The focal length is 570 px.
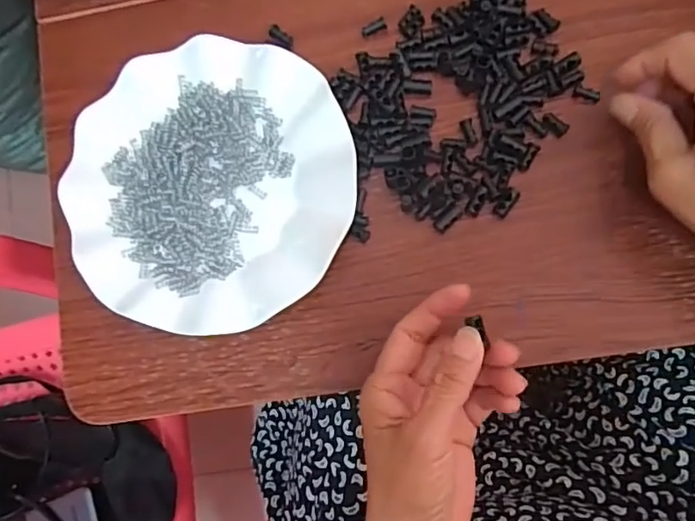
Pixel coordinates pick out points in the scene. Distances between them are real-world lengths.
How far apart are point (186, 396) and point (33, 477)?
0.34m

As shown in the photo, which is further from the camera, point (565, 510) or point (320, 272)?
point (565, 510)

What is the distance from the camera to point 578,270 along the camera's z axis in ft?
1.15

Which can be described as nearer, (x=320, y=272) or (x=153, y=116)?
(x=320, y=272)

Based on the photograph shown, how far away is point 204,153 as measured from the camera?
38.5 cm

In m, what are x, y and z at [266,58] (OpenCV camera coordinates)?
(-0.052, -0.129, 0.382)

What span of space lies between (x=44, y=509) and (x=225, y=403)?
34.1 cm

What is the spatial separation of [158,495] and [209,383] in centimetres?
27.1

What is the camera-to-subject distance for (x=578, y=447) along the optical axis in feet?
1.46

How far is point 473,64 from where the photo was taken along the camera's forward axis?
371 millimetres

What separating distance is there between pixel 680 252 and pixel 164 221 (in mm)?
324

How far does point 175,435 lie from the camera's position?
1.941ft

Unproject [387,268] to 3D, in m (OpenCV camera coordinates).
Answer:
(0.026, 0.006, 0.367)

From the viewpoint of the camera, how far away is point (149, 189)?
38.4cm

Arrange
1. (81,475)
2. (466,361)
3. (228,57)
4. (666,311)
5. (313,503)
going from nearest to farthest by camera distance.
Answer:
(466,361) → (666,311) → (228,57) → (313,503) → (81,475)

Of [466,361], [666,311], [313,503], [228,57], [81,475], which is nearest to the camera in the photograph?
[466,361]

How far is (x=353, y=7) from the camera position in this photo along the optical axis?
40.2cm

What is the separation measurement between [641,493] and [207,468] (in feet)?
2.27

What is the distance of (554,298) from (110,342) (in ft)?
0.96

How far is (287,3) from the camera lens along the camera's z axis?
41.3cm

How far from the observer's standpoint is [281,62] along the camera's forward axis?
37.8 centimetres

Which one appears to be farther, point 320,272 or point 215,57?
point 215,57

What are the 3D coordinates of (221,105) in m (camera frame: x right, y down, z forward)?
(-0.082, -0.100, 0.387)
